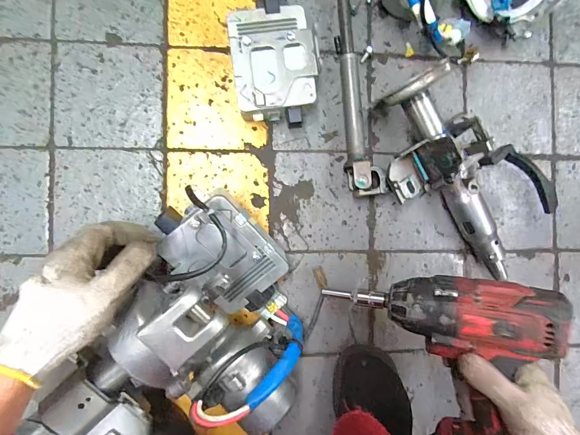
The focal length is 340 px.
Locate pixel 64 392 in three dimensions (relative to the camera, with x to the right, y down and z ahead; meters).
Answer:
(-0.246, 0.191, 0.368)

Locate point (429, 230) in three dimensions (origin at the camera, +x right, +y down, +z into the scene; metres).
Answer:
(0.216, 0.021, 0.516)

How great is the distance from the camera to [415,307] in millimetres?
359

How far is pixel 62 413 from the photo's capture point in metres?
0.364

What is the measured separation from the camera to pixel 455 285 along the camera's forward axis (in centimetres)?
35.6

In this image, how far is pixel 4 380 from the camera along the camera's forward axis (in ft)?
0.862

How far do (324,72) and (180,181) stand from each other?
27.1 cm

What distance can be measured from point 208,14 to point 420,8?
0.994ft

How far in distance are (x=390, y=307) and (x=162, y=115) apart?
41.4 centimetres

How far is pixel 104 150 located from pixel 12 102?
139 mm

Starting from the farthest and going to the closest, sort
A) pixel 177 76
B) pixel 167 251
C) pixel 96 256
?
pixel 177 76 → pixel 167 251 → pixel 96 256

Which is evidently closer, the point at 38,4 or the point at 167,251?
the point at 167,251

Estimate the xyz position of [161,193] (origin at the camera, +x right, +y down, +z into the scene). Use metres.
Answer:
(-0.187, -0.035, 0.496)

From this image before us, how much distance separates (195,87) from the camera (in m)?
0.506

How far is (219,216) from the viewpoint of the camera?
40.0cm

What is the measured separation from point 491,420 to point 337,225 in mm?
297

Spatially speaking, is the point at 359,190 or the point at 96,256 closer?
the point at 96,256

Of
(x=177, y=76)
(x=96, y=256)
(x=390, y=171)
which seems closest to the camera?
(x=96, y=256)

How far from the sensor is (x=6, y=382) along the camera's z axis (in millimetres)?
263

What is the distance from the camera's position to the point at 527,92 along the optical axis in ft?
1.781

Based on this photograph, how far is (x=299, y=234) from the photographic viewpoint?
50.0cm

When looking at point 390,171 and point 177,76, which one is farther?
point 177,76

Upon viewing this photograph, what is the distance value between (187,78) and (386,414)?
560 millimetres
